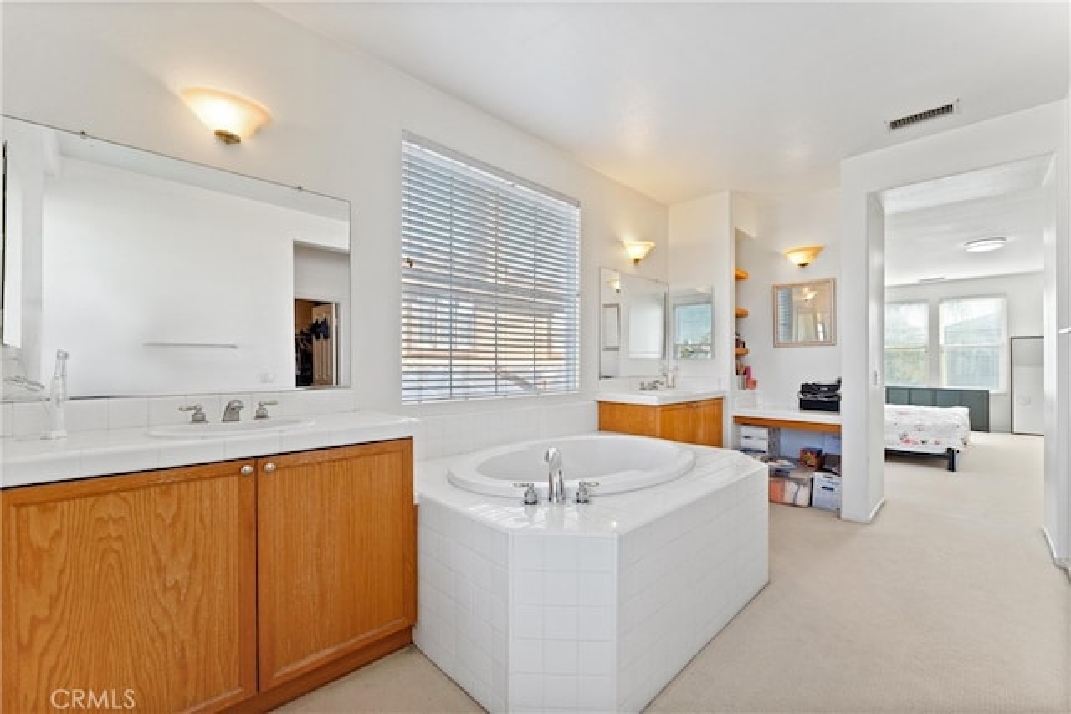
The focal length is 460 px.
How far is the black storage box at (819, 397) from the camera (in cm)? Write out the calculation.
Endpoints: (797, 395), (840, 395)
Physical size ≈ 36.3 cm
Size in the image = 840 - 797 = 43 px
Distance from the camera = focal length × physical size / size in the image = 460 × 36.3 / 43 = 388.3 cm
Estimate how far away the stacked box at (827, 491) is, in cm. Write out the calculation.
Endpoints: (826, 472), (826, 510)
Physical size ≈ 29.6 cm
Size in the image = 510 - 472 = 38 px
Distance from the camera = focal length × physical size / size in the image = 460 × 29.6 / 38 = 358.3 cm
